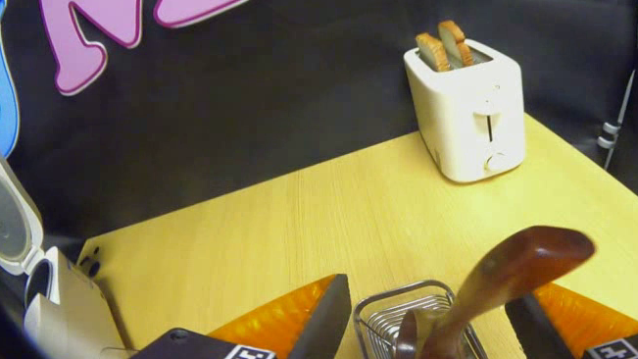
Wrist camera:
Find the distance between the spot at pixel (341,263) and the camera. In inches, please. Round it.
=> 15 in.
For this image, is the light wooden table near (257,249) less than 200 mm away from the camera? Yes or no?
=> No.
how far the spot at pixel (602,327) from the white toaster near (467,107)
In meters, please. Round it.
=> 0.30 m.
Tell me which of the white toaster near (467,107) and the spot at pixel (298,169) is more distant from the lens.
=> The spot at pixel (298,169).
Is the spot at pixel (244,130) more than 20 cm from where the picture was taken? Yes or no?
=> Yes.
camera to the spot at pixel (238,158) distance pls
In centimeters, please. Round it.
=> 53 cm.
